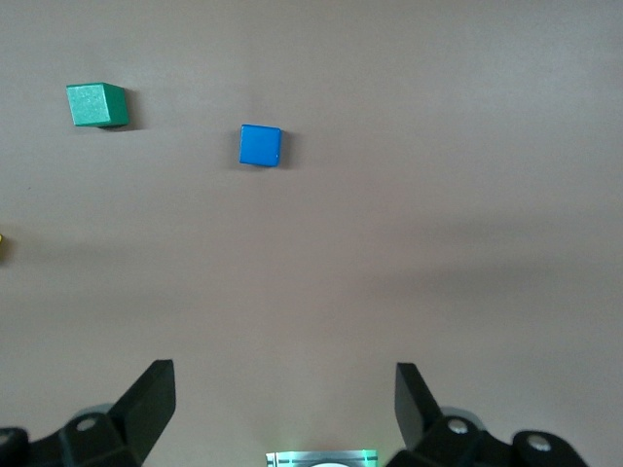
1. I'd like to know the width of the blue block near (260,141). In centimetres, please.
5.0 cm
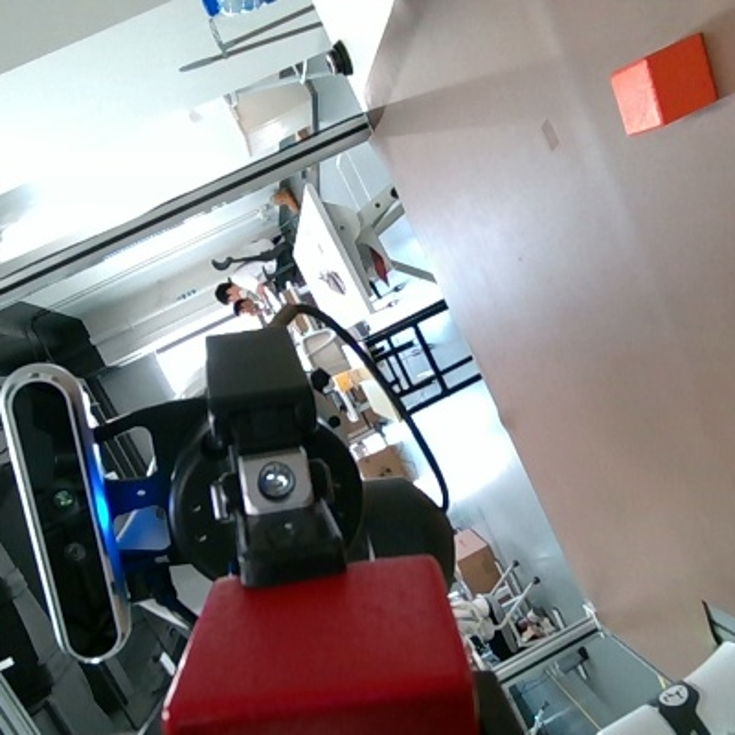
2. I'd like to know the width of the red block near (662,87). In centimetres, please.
4.6 cm
